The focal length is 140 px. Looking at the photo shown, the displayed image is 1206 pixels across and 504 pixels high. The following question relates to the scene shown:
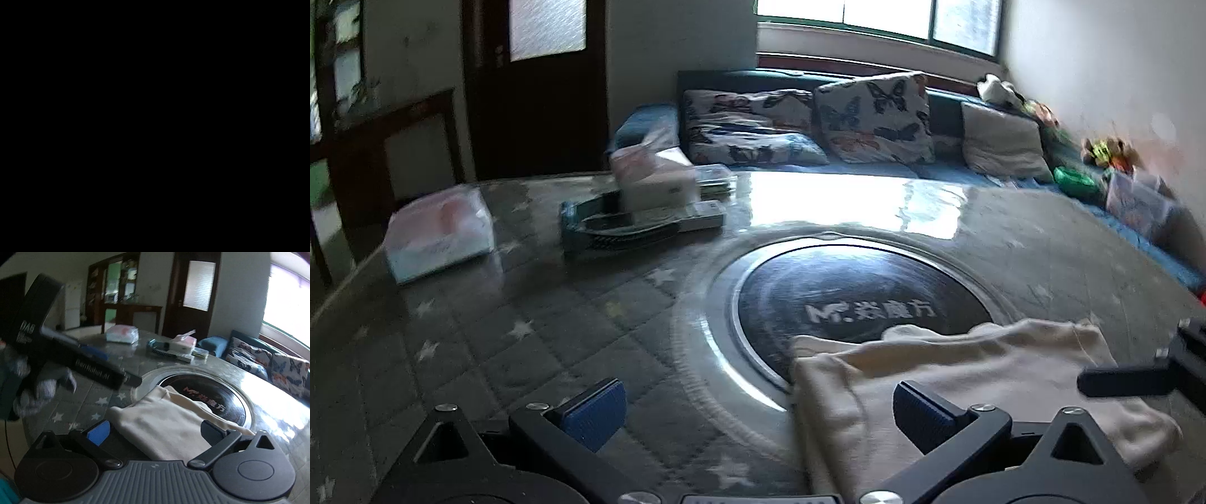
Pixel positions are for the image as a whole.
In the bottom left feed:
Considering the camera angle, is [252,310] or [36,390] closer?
[36,390]

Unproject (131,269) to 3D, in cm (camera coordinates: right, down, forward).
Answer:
(-56.4, -268.6, 247.5)

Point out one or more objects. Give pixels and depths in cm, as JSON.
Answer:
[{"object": "garment", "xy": [164, 417], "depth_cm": 23.1}]

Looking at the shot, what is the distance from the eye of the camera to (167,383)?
37.0 cm

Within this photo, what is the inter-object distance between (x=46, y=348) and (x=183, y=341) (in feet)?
1.56

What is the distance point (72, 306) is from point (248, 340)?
416.1 centimetres

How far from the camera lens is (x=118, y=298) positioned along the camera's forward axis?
115.41 inches

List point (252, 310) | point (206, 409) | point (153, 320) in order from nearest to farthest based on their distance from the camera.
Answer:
point (206, 409)
point (252, 310)
point (153, 320)

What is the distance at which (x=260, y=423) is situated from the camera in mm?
266

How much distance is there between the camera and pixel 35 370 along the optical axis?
0.391 feet

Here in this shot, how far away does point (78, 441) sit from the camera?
7.1 cm

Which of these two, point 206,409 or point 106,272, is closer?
point 206,409

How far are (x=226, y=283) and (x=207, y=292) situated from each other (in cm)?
53.3

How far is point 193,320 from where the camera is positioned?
7.482 ft

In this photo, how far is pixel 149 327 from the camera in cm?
259.3

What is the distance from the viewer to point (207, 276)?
1846 mm

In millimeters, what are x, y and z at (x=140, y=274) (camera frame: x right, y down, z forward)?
(-295, -2268, 2258)

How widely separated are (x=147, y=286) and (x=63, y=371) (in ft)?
9.50
